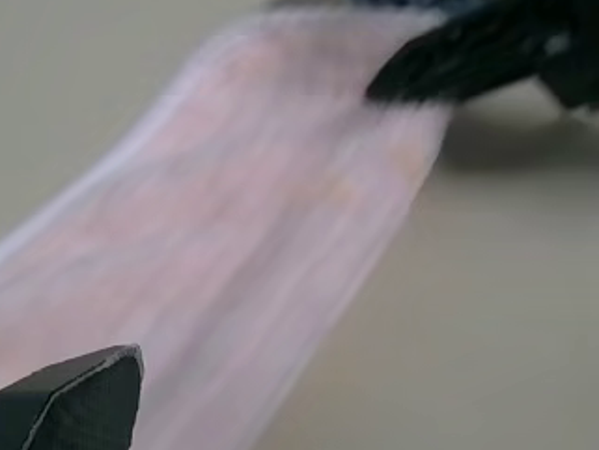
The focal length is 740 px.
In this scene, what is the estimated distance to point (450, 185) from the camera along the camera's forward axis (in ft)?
0.905

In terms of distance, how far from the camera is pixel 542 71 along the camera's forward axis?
10.18 inches

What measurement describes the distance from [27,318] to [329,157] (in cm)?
12.1

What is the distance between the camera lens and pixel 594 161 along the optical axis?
0.933ft

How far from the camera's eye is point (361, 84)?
1.019 feet

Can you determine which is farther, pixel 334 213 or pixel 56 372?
pixel 334 213

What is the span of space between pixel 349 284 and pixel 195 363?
0.057 metres

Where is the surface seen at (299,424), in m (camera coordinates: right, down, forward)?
(0.000, 0.052, 0.189)

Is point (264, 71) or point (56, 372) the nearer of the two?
point (56, 372)

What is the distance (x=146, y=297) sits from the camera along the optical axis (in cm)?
22.4

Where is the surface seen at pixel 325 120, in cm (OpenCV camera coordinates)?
(1.1, -4.1, 29.7)

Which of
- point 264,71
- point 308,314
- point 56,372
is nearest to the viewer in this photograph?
point 56,372

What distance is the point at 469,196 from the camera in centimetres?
26.9

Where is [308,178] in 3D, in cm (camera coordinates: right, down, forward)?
(0.4, -1.6, 27.0)

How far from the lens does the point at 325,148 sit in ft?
0.928

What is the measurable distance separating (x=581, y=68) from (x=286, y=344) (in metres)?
0.138

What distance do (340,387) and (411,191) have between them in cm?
9.5

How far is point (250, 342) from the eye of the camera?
21.0 centimetres

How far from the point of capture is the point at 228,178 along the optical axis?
0.271 meters

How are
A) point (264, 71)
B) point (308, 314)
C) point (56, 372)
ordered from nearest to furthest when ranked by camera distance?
point (56, 372), point (308, 314), point (264, 71)

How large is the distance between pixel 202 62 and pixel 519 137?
0.136 m

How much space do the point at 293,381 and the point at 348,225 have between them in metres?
0.069
